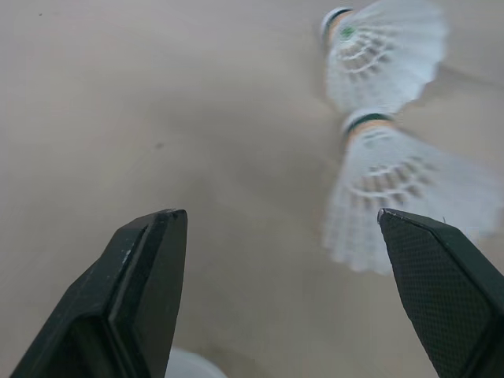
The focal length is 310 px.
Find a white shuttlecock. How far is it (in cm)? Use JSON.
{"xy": [386, 47], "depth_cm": 18.5}
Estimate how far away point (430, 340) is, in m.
0.074
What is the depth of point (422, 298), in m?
0.077
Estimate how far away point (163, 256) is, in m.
0.074
